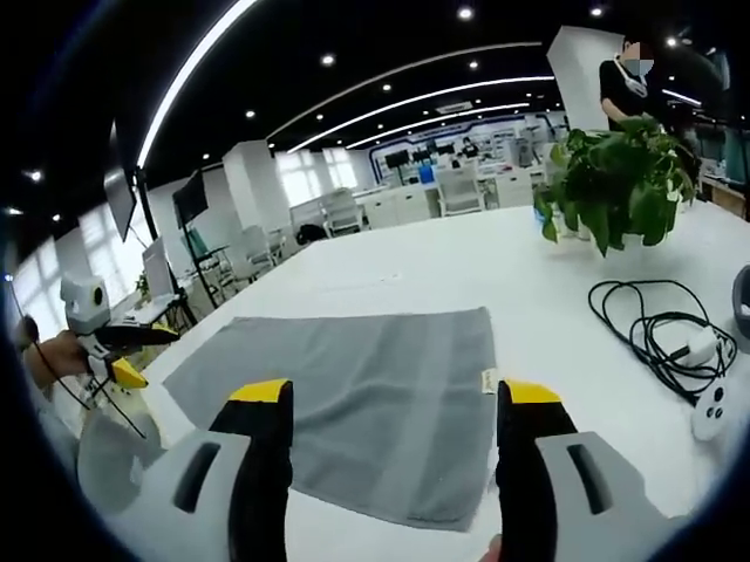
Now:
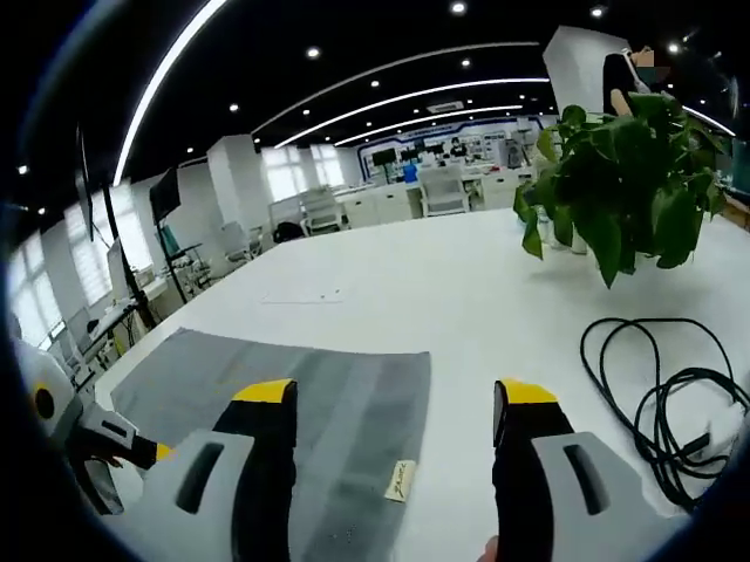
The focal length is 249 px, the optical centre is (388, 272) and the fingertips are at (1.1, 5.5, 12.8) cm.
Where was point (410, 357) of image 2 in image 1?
[473, 311]
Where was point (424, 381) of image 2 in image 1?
[487, 324]
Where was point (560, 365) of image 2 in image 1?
[573, 313]
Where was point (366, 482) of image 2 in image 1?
[467, 387]
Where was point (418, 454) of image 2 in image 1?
[495, 364]
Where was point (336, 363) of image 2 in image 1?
[415, 322]
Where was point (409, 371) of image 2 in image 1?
[475, 320]
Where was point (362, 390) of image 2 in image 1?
[444, 335]
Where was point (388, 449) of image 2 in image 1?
[476, 365]
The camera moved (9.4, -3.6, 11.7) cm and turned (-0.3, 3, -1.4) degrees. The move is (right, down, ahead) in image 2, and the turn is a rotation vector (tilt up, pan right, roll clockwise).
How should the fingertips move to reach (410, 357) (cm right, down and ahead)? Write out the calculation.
Same point in image 1: (473, 311)
Lens distortion: too large to triangulate
Depth by eye ≈ 29.2 cm
Right of the camera ≈ 2.8 cm
Down from the camera ≈ 10.5 cm
Offset = (right, down, depth) - fingertips = (2.8, 10.5, 29.2) - (1.1, 5.5, 12.8) = (1.7, 5.0, 16.4) cm
Would closing now pinch that exact spot? no
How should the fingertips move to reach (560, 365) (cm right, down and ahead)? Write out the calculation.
Same point in image 1: (573, 313)
Lens distortion: too large to triangulate
Depth by eye ≈ 20.9 cm
Right of the camera ≈ 18.9 cm
Down from the camera ≈ 10.2 cm
Offset = (right, down, depth) - fingertips = (18.9, 10.2, 20.9) - (1.1, 5.5, 12.8) = (17.8, 4.7, 8.1) cm
Would closing now pinch that exact spot? no
